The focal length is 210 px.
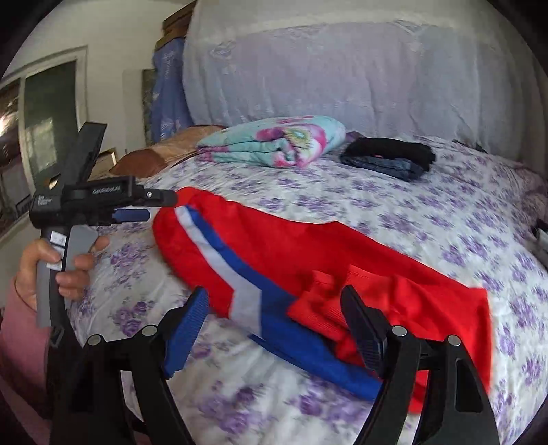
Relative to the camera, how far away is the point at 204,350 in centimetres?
15.6

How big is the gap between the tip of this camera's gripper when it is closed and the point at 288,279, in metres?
0.10

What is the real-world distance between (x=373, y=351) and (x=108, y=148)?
73.19 inches

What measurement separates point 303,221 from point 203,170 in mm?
416

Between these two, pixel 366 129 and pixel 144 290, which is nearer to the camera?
pixel 144 290

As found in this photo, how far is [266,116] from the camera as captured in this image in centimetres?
91.8

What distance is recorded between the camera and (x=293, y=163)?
0.55 metres

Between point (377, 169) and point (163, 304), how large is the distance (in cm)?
60.7

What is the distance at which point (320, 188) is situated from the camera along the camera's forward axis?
45.3 centimetres

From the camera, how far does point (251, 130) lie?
23.96 inches

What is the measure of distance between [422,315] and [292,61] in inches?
39.40

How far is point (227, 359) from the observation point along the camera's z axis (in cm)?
15.0

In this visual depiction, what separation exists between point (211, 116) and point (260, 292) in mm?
1143

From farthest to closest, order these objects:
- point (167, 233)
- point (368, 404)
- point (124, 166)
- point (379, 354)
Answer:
point (124, 166) > point (167, 233) > point (368, 404) > point (379, 354)

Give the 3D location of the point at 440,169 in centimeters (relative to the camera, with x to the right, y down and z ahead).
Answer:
(55.1, -21.5, 52.1)

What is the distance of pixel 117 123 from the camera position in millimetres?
1145

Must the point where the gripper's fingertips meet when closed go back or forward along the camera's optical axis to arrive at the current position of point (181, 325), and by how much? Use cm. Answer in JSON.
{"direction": "back", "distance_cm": 5.3}

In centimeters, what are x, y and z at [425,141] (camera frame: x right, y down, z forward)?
(55.1, -34.0, 57.3)

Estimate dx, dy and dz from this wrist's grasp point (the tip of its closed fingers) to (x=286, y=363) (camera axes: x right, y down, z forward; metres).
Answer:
(0.008, 0.066, 0.017)

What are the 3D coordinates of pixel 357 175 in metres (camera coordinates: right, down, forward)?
(0.219, -0.155, 0.516)

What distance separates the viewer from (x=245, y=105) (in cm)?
91.8

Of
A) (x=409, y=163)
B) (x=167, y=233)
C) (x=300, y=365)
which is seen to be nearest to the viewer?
(x=300, y=365)

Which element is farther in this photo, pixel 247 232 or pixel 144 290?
pixel 247 232

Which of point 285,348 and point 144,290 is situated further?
point 144,290

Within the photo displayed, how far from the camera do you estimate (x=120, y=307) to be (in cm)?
17.9

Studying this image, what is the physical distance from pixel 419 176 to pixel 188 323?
0.65 meters

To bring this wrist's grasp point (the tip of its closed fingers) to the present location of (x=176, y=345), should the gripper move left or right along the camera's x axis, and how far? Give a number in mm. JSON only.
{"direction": "left", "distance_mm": 40}
